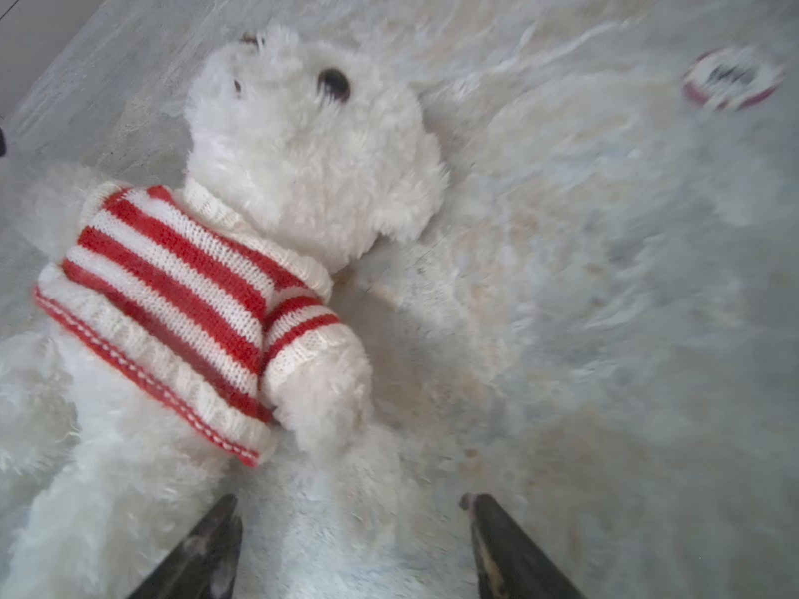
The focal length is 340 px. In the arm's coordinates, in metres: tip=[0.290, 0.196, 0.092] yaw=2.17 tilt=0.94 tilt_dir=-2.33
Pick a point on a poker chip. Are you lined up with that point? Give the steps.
Poker chip: at (734, 76)
Where the gripper would land, going straight down: (391, 505)
Offset right in the image: about 0.204 m
Offset up in the image: about 0.197 m
Image right, in the arm's axes = (cos(yaw), sin(yaw)) = (cos(2.17), sin(2.17)) = (-0.564, 0.826)
Image up, in the arm's axes = (-sin(yaw), cos(yaw)) = (-0.826, -0.564)
Move = offset right * image right + offset up * image up = 0.204 * (-0.564, 0.826) + 0.197 * (-0.826, -0.564) = (-0.278, 0.057) m
Target = tip + move = (0.290, 0.196) + (-0.278, 0.057) = (0.012, 0.253) m
Distance to move = sqrt((-0.278)^2 + 0.057^2) = 0.284 m
Lined up (within 0.02 m)? 0.284 >= 0.02, so no
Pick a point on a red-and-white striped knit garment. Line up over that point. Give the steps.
Red-and-white striped knit garment: at (182, 304)
Where the gripper would land, going straight down: (391, 505)
Offset right in the image: about -0.069 m
Offset up in the image: about 0.071 m
Image right, in the arm's axes = (cos(yaw), sin(yaw)) = (cos(2.17), sin(2.17)) = (-0.564, 0.826)
Image up, in the arm's axes = (-sin(yaw), cos(yaw)) = (-0.826, -0.564)
Move = offset right * image right + offset up * image up = -0.069 * (-0.564, 0.826) + 0.071 * (-0.826, -0.564) = (-0.020, -0.097) m
Target = tip + move = (0.290, 0.196) + (-0.020, -0.097) = (0.270, 0.099) m
Distance to move = sqrt((-0.020)^2 + (-0.097)^2) = 0.099 m
Lined up before moving (within 0.02 m)? 0.099 >= 0.02, so no
